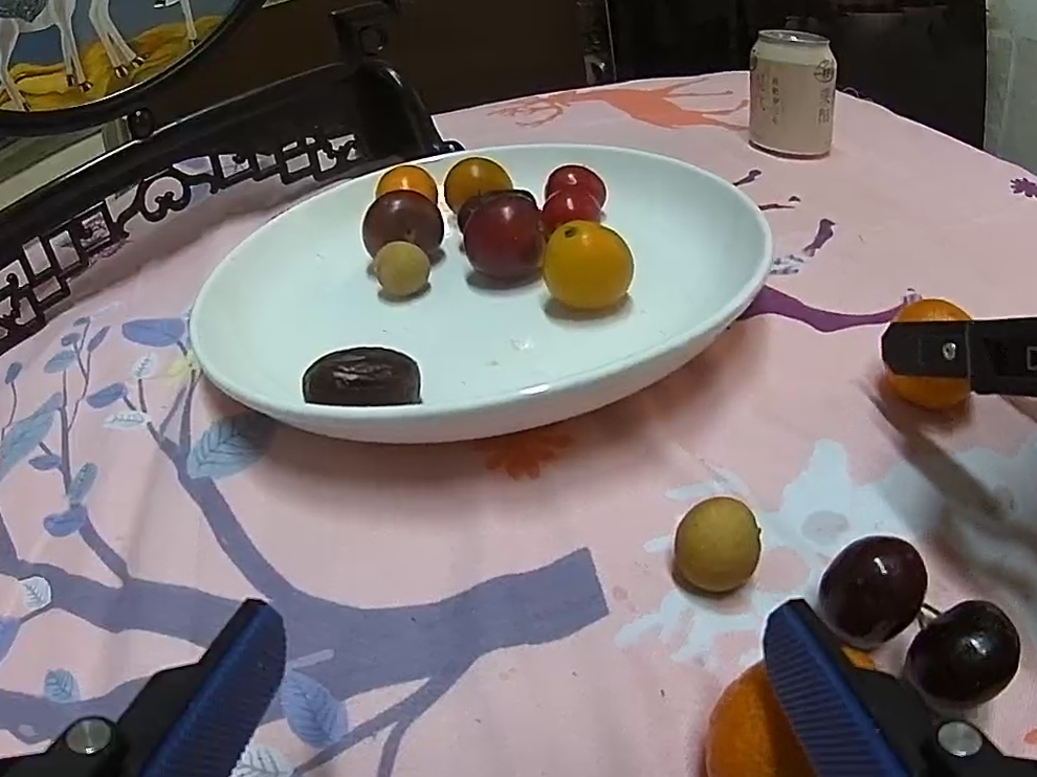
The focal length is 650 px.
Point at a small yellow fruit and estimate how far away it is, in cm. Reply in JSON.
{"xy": [716, 545], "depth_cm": 15.8}
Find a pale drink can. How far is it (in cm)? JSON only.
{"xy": [791, 91], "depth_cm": 37.9}
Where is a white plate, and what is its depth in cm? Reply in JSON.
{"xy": [626, 380], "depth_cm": 19.0}
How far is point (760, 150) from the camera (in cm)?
42.5
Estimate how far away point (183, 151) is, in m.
0.356
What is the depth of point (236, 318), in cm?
26.9
